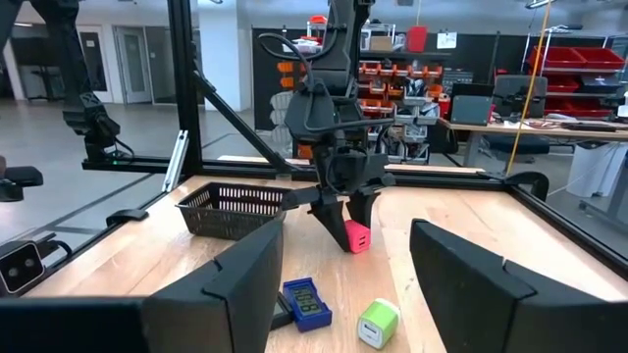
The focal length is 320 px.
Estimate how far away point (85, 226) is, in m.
2.213
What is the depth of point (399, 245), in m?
0.474
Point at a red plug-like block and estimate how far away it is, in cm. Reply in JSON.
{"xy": [358, 233], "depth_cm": 44.6}
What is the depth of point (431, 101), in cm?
215.6
